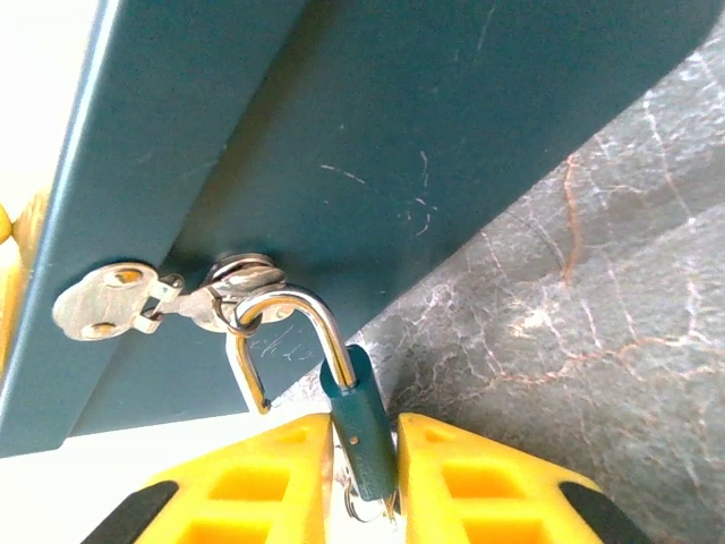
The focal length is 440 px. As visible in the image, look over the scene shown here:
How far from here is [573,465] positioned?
76 millimetres

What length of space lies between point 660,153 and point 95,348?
98mm

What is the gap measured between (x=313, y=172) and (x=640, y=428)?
0.064 meters

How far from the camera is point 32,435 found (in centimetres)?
9.3

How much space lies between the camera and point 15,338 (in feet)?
0.222

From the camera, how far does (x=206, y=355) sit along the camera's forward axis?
0.099m

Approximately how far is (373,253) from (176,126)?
4.8cm

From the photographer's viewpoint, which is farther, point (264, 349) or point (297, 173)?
point (264, 349)

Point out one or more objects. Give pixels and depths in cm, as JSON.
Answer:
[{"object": "padlock", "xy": [360, 425], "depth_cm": 8.8}, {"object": "latch", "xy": [220, 289], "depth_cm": 7.3}]

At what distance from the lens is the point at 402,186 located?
7.4 cm

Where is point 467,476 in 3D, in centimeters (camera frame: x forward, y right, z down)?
(7.2, 1.6, 3.4)

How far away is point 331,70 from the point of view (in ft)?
0.171

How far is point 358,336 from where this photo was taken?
0.396ft

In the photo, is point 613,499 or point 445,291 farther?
point 445,291

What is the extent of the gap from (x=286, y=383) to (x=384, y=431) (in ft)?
0.175

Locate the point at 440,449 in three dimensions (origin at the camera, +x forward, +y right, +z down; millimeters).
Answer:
(74, 12, 30)

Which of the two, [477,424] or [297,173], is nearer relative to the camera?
[297,173]

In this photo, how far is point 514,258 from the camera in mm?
88
